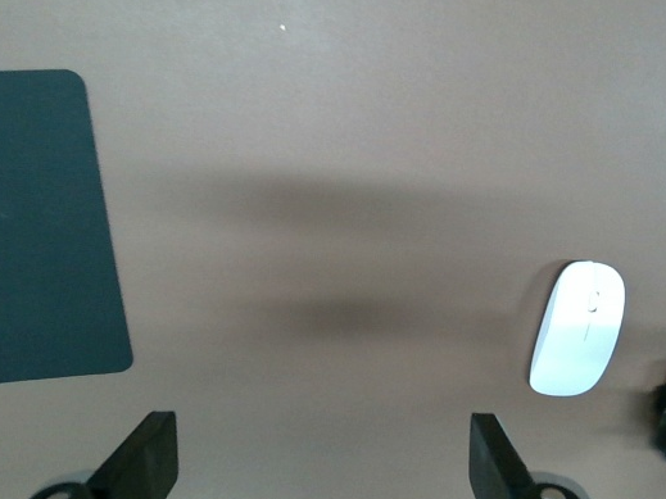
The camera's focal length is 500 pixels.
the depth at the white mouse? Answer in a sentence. The white mouse sits about 36.2 centimetres away.
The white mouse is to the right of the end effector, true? Yes.
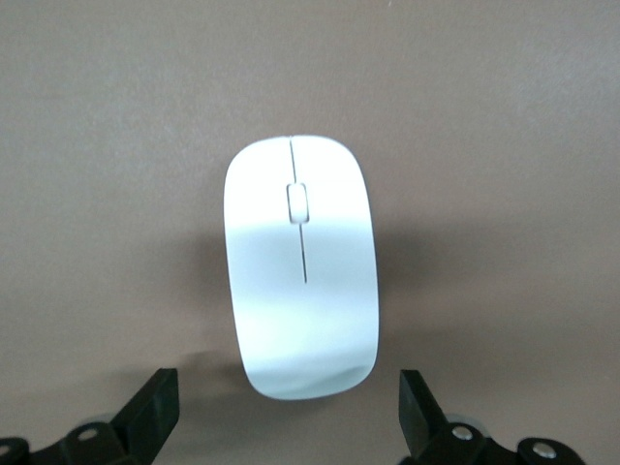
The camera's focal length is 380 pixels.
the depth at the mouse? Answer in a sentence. The mouse sits about 14.3 centimetres away.
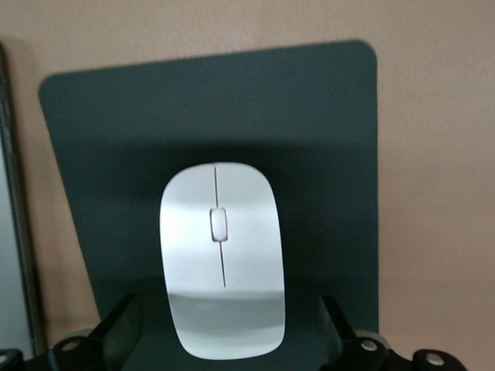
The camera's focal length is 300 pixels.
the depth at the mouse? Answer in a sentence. The mouse sits about 13.6 centimetres away.
